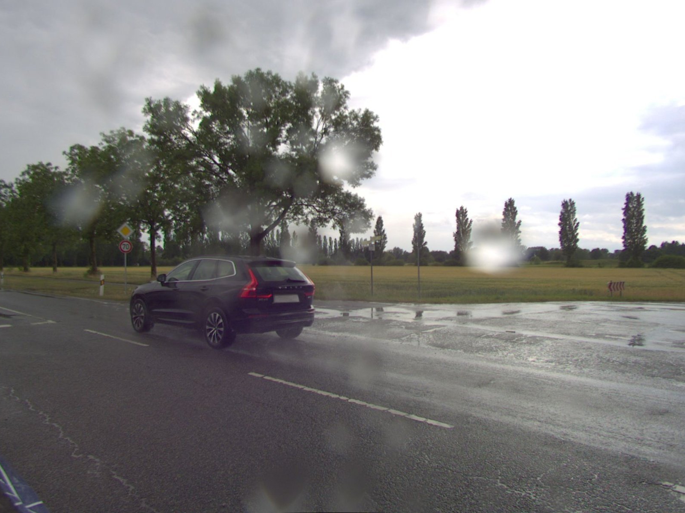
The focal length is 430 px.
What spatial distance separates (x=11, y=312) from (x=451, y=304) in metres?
15.9

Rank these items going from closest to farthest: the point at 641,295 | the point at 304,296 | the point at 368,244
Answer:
the point at 304,296
the point at 368,244
the point at 641,295

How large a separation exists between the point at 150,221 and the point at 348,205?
1929 cm

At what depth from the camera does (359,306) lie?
6671 millimetres

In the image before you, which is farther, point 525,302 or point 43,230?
point 43,230

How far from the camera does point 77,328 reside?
973 centimetres

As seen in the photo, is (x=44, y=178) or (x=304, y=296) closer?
(x=304, y=296)

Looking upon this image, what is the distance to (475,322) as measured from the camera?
11755 millimetres

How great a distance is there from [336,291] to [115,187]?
3030 cm

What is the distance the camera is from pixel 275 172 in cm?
2272

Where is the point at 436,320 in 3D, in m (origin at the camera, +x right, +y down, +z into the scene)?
(2.74, 1.81, 12.45)

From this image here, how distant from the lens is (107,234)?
3640cm

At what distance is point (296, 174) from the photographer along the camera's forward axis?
20.1m

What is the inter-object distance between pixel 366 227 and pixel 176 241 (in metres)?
14.3

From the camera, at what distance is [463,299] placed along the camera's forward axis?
19.6m

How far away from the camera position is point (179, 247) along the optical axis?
2979 cm

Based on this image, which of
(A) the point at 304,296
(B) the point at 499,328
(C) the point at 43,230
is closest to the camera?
(A) the point at 304,296

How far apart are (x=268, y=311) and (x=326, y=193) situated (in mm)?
14550

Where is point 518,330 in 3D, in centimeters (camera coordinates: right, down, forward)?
(424, 173, 1033)

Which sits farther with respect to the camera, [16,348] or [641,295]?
[641,295]

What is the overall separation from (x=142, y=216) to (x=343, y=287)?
35921 mm

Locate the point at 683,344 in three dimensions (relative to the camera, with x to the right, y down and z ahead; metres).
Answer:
(6.95, 1.75, 8.79)

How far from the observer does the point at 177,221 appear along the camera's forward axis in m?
37.8
